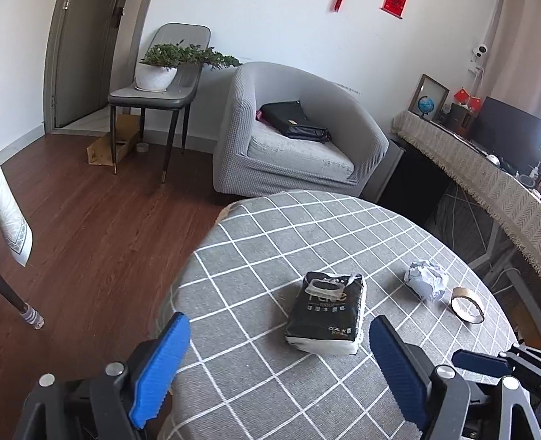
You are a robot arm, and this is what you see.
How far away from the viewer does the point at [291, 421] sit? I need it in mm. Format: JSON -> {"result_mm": 132}
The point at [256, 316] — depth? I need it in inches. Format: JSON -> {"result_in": 7.8}
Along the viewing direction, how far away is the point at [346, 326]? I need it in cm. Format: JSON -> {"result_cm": 16.9}
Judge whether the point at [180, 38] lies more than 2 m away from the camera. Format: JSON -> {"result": false}
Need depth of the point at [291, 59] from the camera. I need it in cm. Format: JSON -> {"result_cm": 134.2}
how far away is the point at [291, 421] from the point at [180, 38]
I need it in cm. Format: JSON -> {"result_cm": 165.5}
